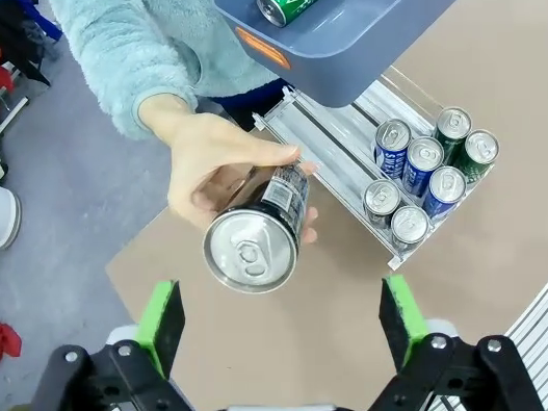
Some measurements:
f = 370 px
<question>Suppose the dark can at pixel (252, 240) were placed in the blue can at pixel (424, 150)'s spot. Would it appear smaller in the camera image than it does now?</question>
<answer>yes</answer>
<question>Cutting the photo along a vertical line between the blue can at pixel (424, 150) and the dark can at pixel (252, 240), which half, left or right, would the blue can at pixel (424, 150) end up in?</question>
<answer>right</answer>
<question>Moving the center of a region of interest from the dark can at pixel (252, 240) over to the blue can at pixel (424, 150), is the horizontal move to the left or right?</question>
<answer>right</answer>
